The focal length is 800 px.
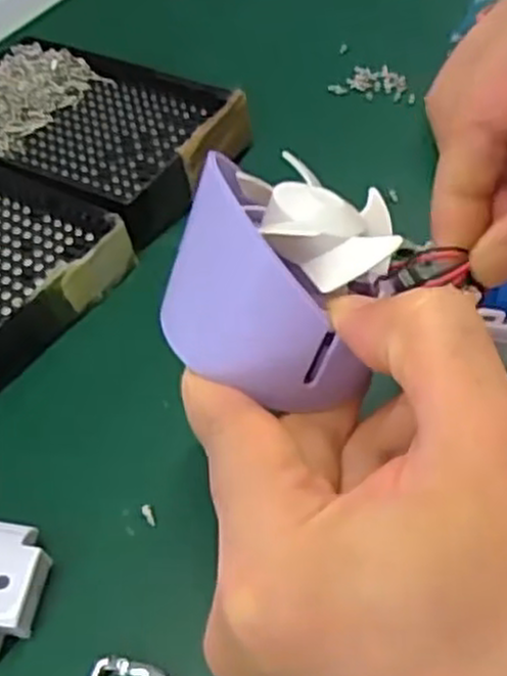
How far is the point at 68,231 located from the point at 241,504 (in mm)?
204

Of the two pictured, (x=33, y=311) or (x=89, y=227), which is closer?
(x=33, y=311)

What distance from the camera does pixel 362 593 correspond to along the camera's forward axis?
0.148 meters

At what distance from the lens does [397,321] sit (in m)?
0.178

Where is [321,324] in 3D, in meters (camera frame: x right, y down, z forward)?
(0.017, -0.003, 0.200)

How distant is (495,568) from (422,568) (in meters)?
0.014

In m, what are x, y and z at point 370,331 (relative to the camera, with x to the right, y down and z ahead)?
(0.028, -0.001, 0.186)

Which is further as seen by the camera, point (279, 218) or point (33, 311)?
point (33, 311)

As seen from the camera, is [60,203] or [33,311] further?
[60,203]

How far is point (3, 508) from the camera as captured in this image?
0.280 m

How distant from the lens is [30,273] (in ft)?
1.083

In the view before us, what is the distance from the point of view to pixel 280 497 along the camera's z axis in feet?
0.544

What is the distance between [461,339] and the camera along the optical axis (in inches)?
6.79

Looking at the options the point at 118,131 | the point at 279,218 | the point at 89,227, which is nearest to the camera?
the point at 279,218

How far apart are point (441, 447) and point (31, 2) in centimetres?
48.1

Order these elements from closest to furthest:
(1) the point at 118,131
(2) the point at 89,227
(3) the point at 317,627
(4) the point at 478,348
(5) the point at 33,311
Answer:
(3) the point at 317,627 < (4) the point at 478,348 < (5) the point at 33,311 < (2) the point at 89,227 < (1) the point at 118,131

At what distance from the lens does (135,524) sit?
0.263m

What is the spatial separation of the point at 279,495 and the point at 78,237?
0.205 meters

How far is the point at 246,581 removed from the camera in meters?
0.156

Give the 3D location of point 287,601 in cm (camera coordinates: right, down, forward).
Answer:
(0.7, 5.1, 15.1)

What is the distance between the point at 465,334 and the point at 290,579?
6.5cm

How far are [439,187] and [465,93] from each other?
2.7 cm

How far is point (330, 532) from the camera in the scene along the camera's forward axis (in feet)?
0.510
